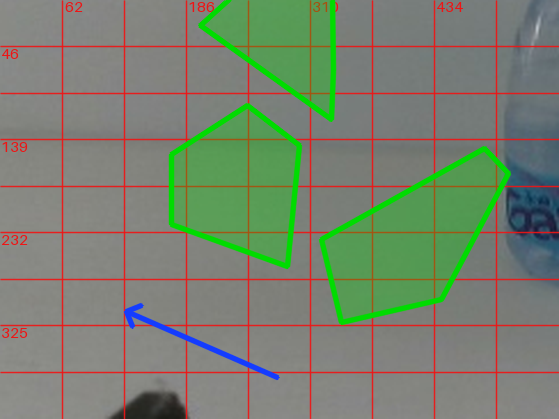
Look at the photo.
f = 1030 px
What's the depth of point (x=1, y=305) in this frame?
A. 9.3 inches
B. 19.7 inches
B
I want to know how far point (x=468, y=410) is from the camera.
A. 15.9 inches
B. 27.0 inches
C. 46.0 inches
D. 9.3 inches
A
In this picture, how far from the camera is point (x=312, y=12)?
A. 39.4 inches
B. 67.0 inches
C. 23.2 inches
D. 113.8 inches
C
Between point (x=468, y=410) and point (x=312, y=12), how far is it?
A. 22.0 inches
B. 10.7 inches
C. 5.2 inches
B
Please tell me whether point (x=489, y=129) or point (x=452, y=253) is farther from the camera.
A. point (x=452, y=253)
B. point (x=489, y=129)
B
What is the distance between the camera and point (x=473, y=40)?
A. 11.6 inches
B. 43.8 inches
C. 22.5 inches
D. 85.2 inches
C
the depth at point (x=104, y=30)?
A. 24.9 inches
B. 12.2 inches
A
